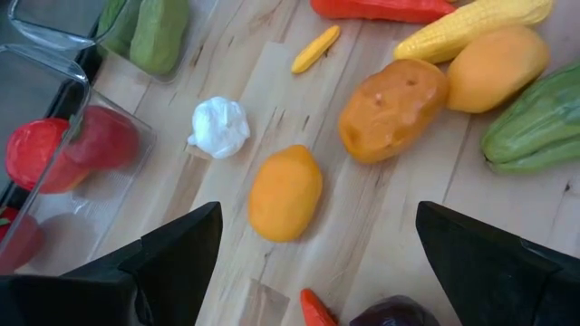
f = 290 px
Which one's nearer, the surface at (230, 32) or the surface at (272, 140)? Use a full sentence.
In the depth comparison of the surface at (230, 32) and the surface at (272, 140), the closer one is the surface at (272, 140).
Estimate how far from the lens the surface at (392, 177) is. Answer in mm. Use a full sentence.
The depth of the surface at (392, 177) is 255 millimetres.
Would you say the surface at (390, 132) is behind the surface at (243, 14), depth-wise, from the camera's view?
no
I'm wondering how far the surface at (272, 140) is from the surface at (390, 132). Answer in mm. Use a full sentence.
Measured in 3D, the distance from the surface at (390, 132) to the surface at (272, 140) is 122 millimetres.
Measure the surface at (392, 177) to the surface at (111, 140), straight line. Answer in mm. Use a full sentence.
Measured point to point, the surface at (392, 177) and the surface at (111, 140) are 270 millimetres apart.
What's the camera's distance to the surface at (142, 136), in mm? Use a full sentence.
The surface at (142, 136) sits 327 millimetres from the camera.
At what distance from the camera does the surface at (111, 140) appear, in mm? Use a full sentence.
The estimated depth of the surface at (111, 140) from the camera is 287 millimetres.
